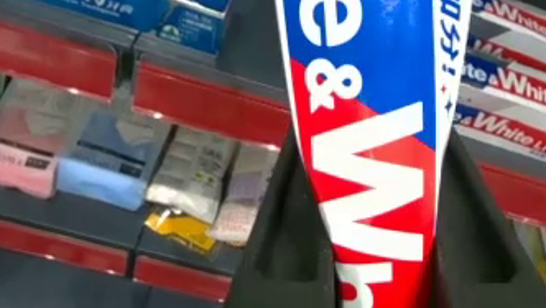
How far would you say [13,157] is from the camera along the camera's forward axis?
2.458ft

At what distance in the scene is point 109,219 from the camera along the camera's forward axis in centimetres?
76.9

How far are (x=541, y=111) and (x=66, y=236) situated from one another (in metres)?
0.615

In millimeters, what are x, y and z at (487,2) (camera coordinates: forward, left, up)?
(435, -176, 125)

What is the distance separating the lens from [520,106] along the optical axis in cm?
38.5

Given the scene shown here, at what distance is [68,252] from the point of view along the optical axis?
76.4 centimetres

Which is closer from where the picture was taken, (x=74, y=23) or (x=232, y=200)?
(x=74, y=23)

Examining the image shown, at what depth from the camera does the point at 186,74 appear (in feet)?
1.312

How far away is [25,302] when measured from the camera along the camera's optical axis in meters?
1.063

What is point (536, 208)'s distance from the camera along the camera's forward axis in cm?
43.0

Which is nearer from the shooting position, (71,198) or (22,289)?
(71,198)

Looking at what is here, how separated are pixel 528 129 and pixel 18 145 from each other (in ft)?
2.106

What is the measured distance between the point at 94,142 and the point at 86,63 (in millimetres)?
391

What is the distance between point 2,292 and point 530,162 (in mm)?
990

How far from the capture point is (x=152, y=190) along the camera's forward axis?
76.1cm

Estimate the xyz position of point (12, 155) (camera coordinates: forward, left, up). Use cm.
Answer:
(75.0, 34.7, -0.2)

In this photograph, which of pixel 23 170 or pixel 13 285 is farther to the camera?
pixel 13 285
